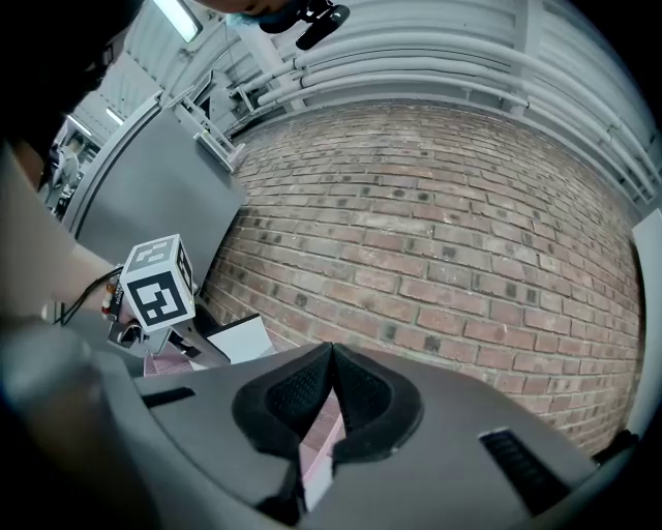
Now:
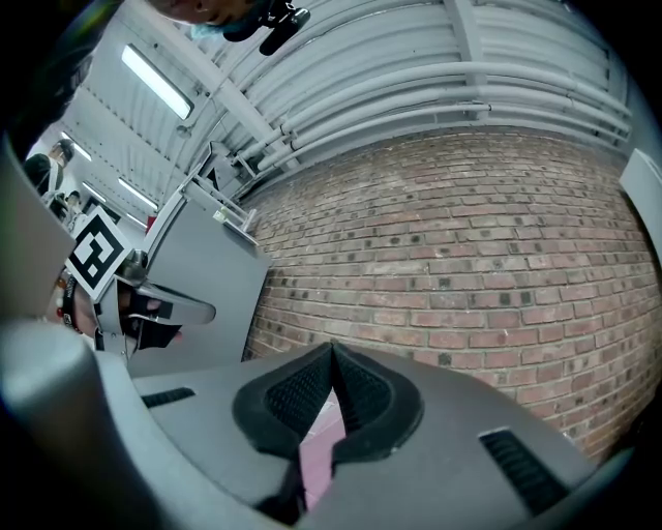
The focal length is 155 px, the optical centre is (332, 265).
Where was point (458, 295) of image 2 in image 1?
[462, 271]
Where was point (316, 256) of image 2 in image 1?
[299, 196]
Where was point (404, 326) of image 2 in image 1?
[391, 294]
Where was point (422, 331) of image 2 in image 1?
[412, 304]
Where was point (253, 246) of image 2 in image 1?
[228, 174]
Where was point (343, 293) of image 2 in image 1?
[323, 242]
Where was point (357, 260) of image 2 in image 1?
[348, 207]
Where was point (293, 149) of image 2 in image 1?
[301, 86]
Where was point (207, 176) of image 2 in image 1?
[200, 105]
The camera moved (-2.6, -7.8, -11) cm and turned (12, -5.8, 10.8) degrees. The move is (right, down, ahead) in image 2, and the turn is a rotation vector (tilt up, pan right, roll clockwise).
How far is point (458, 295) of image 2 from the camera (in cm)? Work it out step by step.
In image 1: (462, 271)
Lens distortion: too large to triangulate
Depth ≈ 40.1 cm
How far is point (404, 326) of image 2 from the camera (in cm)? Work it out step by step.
In image 1: (391, 294)
Lens distortion: too large to triangulate
Depth ≈ 44.8 cm
